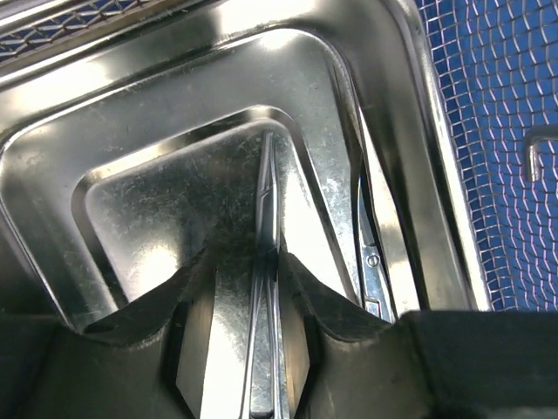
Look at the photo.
Give me the range from the camera to the thin steel forceps at (x=267, y=201). -> 0.162 m.
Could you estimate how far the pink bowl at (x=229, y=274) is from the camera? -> I can't spot any pink bowl.
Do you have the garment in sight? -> No.
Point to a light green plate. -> The camera can't see the light green plate from here.
